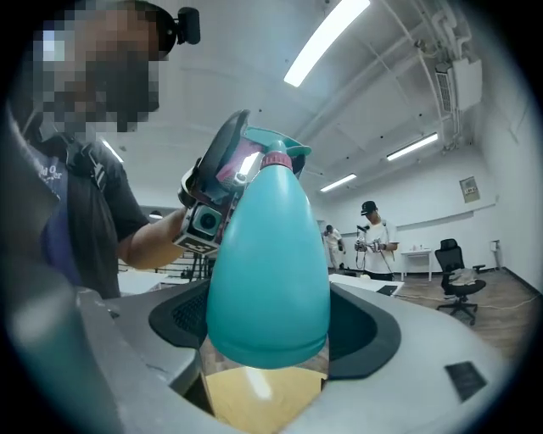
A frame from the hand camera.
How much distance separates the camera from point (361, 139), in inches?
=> 122.3 inches
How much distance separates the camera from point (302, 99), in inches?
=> 92.8 inches
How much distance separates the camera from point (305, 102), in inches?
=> 94.9 inches
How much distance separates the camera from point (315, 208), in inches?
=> 270.6 inches
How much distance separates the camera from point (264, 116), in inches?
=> 115.7 inches
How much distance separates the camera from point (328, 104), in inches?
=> 86.8 inches
